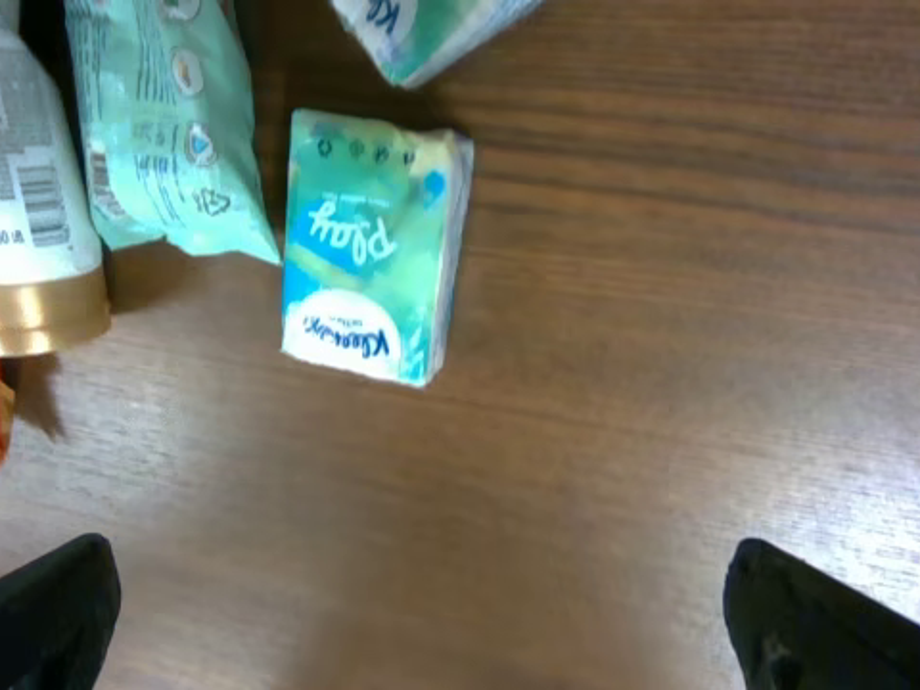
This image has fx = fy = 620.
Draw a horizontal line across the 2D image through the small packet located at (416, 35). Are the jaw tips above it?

no

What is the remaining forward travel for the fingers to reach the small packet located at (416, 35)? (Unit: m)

0.110m

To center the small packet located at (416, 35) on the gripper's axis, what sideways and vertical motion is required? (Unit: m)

left by 0.001m, up by 0.077m

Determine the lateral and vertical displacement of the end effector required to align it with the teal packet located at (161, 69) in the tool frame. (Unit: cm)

left by 7.5cm, up by 6.9cm

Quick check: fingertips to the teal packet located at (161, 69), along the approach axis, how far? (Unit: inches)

4.9in

